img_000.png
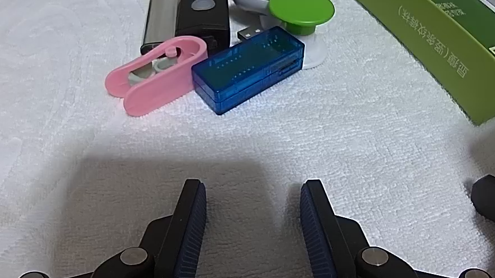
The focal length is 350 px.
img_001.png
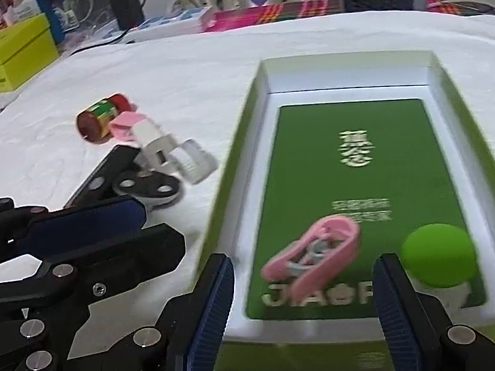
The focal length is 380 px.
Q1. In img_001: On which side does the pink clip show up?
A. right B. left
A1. A

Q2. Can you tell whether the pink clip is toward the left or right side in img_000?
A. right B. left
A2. B

